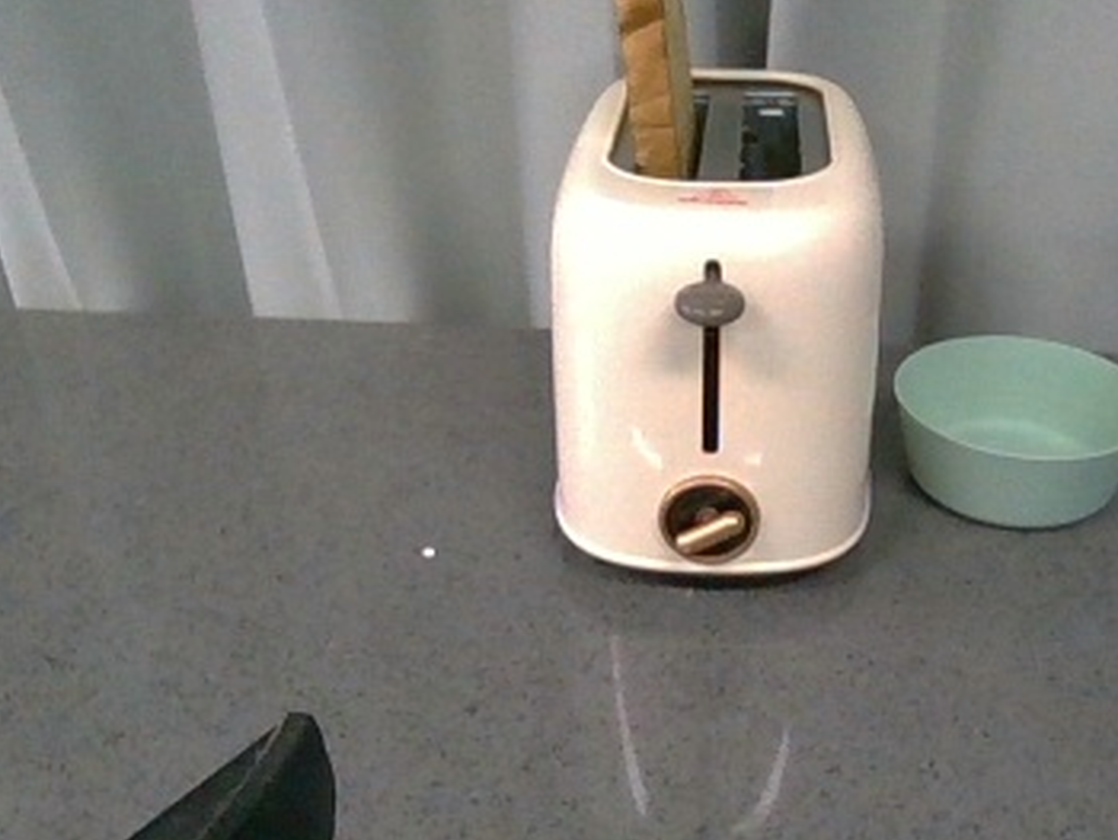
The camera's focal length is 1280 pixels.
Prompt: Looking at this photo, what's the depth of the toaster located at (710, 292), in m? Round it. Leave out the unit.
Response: 0.44

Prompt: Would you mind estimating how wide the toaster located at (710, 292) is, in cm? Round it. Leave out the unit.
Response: 12

